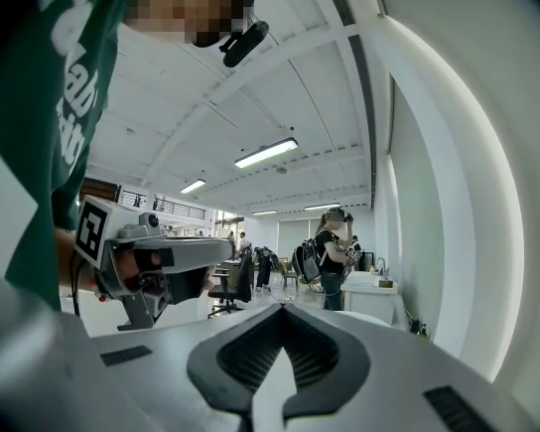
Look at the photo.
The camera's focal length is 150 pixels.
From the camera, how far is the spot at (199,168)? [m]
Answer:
The depth is 3.133 m.
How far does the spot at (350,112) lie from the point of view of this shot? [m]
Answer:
It's 1.524 m away.
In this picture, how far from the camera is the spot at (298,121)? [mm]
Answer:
I'd say 1834 mm.
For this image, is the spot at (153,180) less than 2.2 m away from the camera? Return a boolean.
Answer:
False
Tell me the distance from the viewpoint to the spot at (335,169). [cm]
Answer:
The spot at (335,169) sits about 279.3 cm away.
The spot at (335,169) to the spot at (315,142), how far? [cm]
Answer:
The distance is about 88.2 cm.
